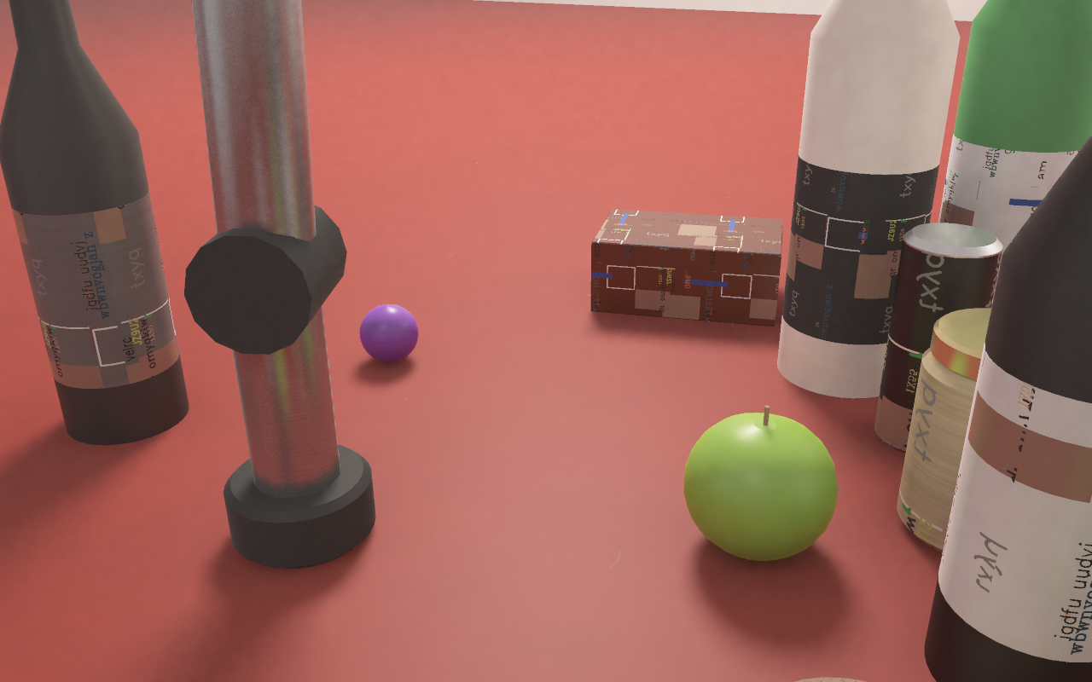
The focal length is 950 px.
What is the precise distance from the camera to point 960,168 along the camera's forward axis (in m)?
0.672

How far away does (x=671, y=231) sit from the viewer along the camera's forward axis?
0.789m

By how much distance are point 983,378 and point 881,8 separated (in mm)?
286

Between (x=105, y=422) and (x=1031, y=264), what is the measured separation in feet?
1.707

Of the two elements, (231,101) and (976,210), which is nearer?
(231,101)

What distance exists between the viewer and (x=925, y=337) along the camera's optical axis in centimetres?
54.6

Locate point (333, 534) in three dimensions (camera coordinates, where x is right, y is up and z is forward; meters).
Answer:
(-0.107, -0.098, 0.481)

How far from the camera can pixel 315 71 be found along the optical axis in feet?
6.557

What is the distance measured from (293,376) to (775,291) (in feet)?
1.385

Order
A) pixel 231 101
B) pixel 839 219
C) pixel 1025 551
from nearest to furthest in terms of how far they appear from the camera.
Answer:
pixel 1025 551 < pixel 231 101 < pixel 839 219

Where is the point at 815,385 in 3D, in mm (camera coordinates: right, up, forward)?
(185, -31, 655)

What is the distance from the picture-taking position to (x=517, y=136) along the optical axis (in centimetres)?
140.4

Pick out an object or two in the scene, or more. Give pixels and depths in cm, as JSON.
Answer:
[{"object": "ball", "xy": [389, 332], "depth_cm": 68.1}]

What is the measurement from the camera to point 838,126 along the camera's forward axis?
585mm

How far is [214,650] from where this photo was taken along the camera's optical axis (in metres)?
0.432

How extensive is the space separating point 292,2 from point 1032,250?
30.4cm

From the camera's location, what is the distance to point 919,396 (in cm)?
48.3

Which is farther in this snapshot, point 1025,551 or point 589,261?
point 589,261
